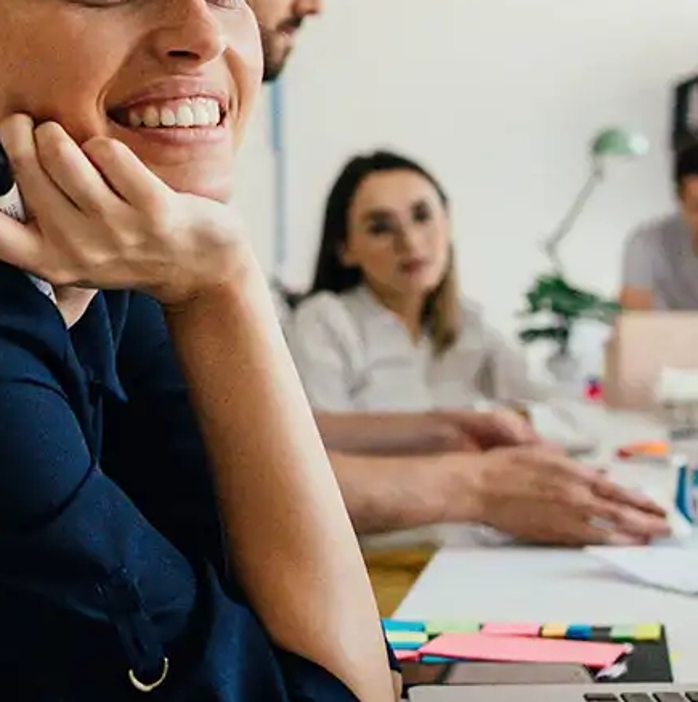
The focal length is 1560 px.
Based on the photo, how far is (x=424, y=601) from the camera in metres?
1.55

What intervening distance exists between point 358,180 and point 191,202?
98.7 inches

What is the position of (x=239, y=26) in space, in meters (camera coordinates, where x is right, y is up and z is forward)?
(-0.09, 0.25, 1.22)

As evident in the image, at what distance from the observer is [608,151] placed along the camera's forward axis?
6020 millimetres

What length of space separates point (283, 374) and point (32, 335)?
0.18 meters

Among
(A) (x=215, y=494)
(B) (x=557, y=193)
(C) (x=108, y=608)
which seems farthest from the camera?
(B) (x=557, y=193)

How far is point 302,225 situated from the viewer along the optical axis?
22.7 feet

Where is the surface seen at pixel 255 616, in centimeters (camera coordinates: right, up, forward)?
(-6, -16, 97)

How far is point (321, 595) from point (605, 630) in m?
0.47

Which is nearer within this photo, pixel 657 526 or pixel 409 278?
pixel 657 526

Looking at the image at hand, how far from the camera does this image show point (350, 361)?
10.7 ft

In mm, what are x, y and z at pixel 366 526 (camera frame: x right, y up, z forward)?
(22, -213, 1891)

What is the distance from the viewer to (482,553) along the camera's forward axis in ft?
5.97

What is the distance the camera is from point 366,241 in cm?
349

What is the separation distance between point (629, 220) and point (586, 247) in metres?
0.22

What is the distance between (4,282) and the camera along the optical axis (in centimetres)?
96

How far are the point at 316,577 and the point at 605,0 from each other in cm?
594

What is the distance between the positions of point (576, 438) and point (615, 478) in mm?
441

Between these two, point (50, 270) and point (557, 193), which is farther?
point (557, 193)

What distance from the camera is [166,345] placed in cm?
127

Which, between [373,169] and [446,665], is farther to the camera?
[373,169]

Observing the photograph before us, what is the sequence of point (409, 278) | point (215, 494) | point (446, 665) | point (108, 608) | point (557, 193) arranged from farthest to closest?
point (557, 193)
point (409, 278)
point (446, 665)
point (215, 494)
point (108, 608)

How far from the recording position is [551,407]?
3.24m
